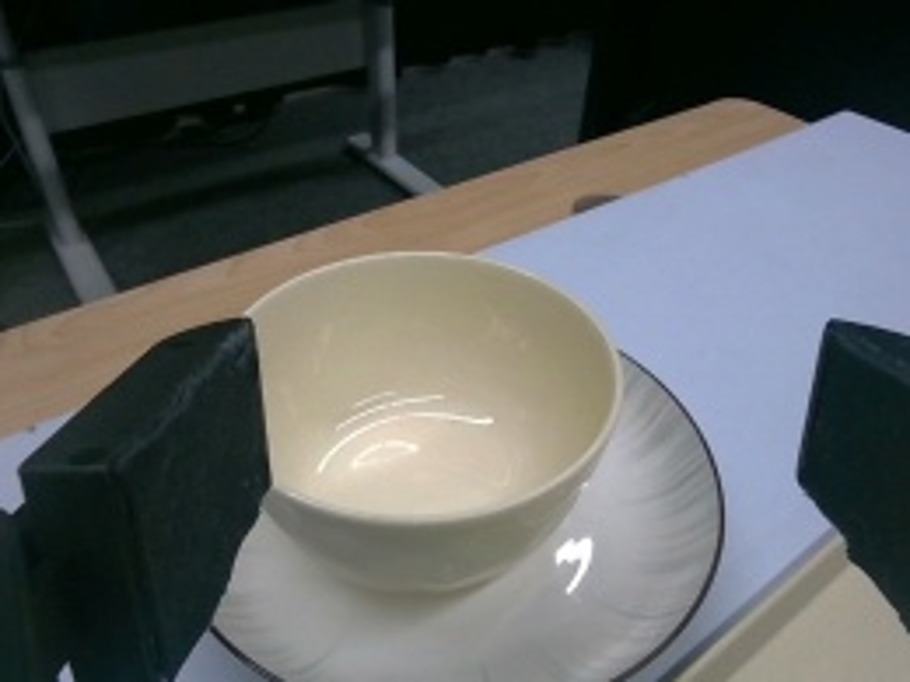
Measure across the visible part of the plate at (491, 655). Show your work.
Real span ~ 15.2 cm
Opposite edges: (270, 677), (714, 480)
Span in pixels = sqrt((714 - 270)**2 + (677 - 480)**2) = 486 px
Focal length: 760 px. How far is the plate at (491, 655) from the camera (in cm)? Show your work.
Depth = focal length * real span / span in pixels = 760 * 15.2 / 486 = 23.8 cm
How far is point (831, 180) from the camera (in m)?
0.49
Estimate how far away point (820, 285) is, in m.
0.40
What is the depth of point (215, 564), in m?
0.09
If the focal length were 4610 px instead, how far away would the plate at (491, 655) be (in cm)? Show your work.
Depth = focal length * real span / span in pixels = 4610 * 15.2 / 486 = 144.2 cm
